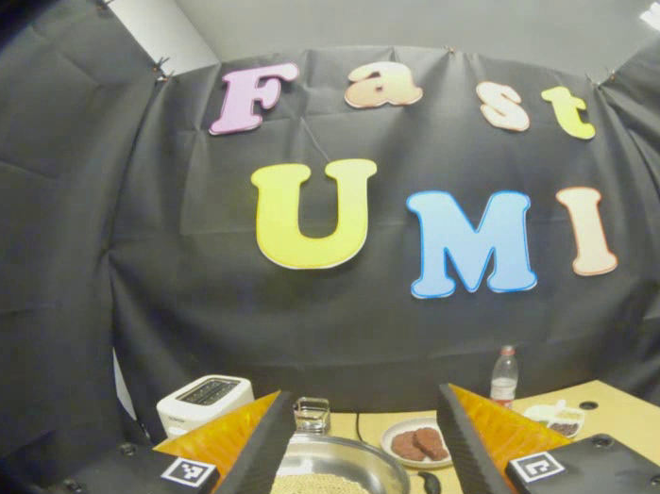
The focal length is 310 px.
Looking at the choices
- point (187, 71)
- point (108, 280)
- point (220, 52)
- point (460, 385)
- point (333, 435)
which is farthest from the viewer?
point (220, 52)

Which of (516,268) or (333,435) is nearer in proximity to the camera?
(333,435)

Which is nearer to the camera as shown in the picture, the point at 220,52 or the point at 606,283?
the point at 606,283

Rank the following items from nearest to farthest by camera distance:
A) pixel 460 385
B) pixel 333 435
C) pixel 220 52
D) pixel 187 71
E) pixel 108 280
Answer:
pixel 333 435, pixel 460 385, pixel 108 280, pixel 187 71, pixel 220 52

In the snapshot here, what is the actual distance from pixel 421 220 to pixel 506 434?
760 millimetres

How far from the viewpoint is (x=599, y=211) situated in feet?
2.279

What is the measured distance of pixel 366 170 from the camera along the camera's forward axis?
32.83 inches

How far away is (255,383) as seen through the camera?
2.466 ft

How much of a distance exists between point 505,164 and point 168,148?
3.750ft

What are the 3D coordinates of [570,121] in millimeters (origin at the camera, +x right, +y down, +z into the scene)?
(921, -587, 799)

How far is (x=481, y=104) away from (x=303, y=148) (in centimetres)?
65.1

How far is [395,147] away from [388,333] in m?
0.611

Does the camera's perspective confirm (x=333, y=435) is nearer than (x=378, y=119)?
Yes

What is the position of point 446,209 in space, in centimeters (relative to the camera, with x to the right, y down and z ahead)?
(32.0, -12.1, 78.8)

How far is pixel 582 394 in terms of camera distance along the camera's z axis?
1.733ft

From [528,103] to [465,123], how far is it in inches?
13.92

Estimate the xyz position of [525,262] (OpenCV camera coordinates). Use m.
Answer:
(0.548, 0.044, 0.720)

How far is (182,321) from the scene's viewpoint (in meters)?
0.789

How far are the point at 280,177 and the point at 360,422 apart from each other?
803 mm

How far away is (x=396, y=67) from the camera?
948mm

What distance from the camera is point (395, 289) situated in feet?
2.520

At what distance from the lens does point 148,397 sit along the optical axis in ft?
2.455

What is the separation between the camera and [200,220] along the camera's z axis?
85.1cm
